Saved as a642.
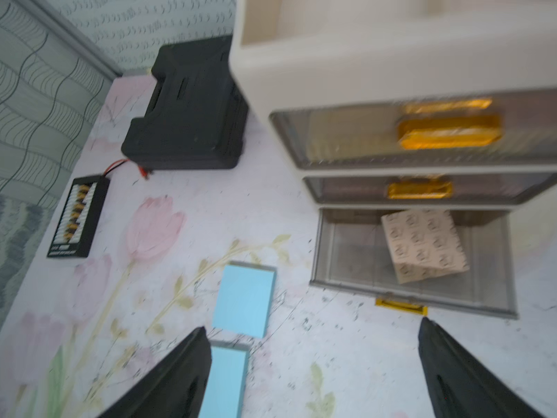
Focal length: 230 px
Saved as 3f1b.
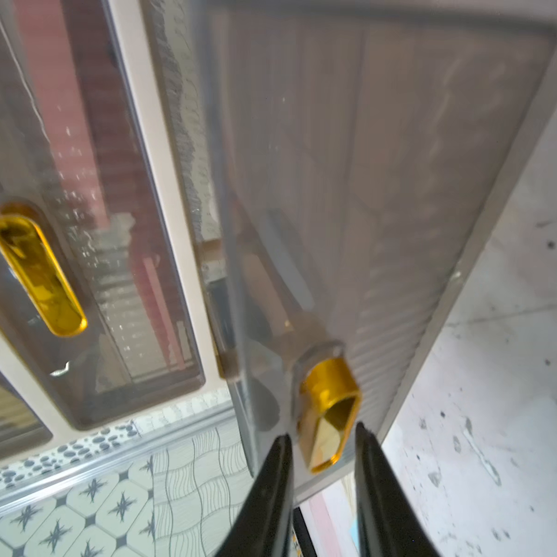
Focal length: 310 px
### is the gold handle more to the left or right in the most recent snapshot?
left

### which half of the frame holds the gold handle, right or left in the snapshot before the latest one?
right

